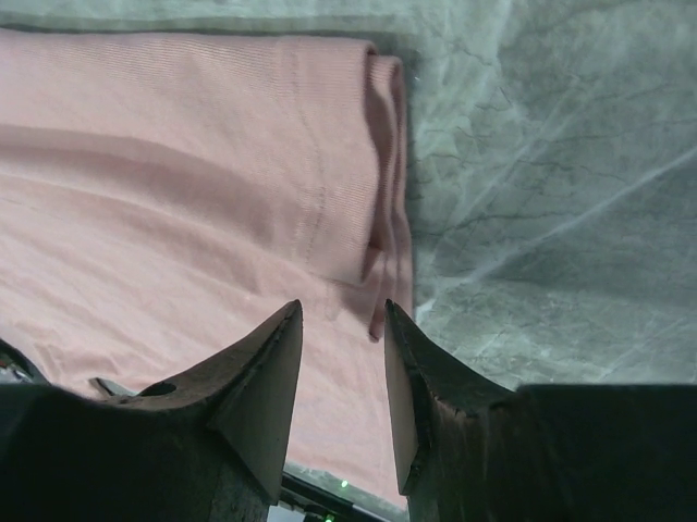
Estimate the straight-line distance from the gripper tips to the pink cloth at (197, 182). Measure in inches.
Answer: About 3.0 inches.
